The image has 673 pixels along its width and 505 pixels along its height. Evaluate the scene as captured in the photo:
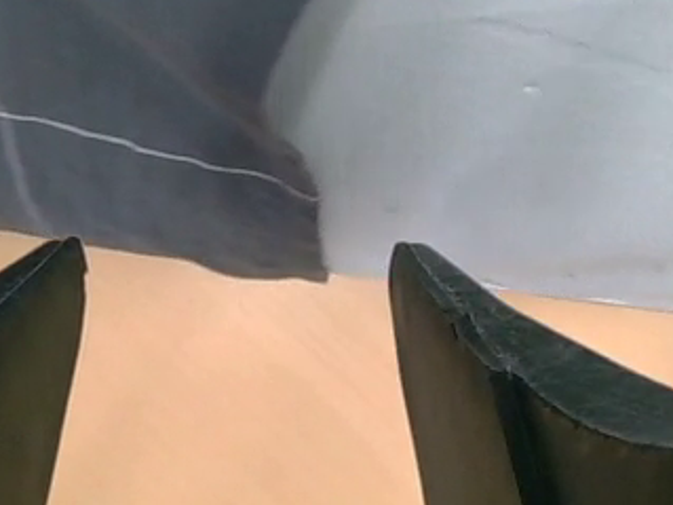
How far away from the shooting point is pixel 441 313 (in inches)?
4.47

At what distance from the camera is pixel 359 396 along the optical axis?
1.039 ft

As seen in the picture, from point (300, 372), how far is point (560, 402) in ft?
0.81

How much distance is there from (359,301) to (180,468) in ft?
0.36

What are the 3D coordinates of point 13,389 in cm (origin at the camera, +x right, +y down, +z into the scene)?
(-4.4, 1.9, 11.0)

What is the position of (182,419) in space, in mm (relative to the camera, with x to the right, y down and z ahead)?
(-64, 67, 340)

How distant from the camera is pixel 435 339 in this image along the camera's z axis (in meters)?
0.12

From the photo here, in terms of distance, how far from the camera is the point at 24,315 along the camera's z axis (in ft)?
0.37

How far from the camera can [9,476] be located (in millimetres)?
109

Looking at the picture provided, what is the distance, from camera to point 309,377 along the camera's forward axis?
320 millimetres

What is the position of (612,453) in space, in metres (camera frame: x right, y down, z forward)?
(0.019, 0.014, 0.061)

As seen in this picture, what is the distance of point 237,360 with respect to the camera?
32.5 centimetres

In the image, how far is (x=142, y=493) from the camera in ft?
1.17

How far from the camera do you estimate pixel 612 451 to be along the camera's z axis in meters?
0.06
